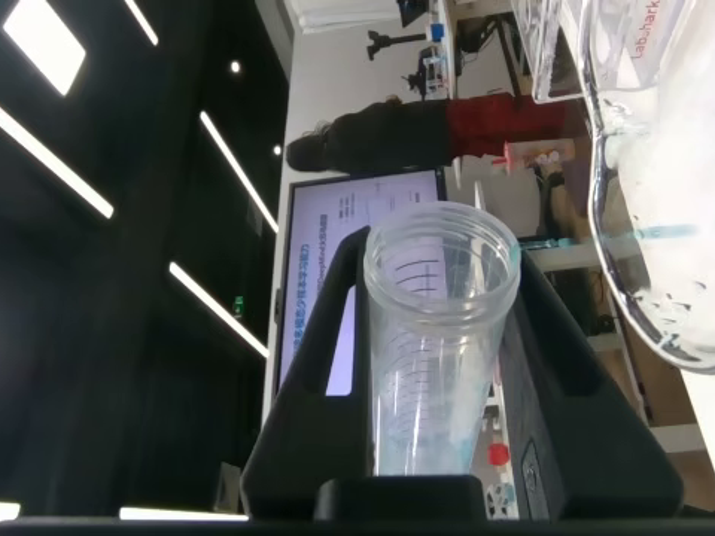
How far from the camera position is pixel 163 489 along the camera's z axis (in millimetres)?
4629

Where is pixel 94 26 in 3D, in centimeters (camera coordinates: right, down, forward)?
(-218.5, -202.1, 413.1)

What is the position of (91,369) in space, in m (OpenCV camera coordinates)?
(-2.014, 0.776, 3.784)

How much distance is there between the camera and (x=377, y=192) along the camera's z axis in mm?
3448

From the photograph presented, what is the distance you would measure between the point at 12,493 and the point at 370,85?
4.191m

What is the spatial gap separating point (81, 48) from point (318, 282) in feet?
8.422

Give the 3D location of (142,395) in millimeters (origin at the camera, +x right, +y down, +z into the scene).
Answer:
(-1940, 1154, 4484)

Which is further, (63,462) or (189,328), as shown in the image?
(189,328)

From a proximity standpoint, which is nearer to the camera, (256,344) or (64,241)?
(64,241)

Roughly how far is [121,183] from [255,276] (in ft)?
7.364

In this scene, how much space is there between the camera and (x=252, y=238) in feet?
19.983

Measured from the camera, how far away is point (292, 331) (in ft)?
10.204

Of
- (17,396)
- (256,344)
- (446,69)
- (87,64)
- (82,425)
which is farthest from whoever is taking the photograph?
(256,344)

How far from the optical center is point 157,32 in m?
4.706

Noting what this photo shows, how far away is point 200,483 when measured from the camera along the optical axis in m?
5.192

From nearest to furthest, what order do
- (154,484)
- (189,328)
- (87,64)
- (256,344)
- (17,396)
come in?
1. (17,396)
2. (87,64)
3. (154,484)
4. (189,328)
5. (256,344)

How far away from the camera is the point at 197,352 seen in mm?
5104

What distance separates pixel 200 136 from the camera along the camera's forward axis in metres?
5.212

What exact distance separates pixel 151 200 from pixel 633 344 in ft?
13.234

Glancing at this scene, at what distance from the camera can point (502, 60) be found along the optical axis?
418.6 cm

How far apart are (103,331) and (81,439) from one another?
31.79 inches

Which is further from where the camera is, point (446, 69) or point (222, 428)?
point (222, 428)

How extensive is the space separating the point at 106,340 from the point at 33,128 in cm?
164.5
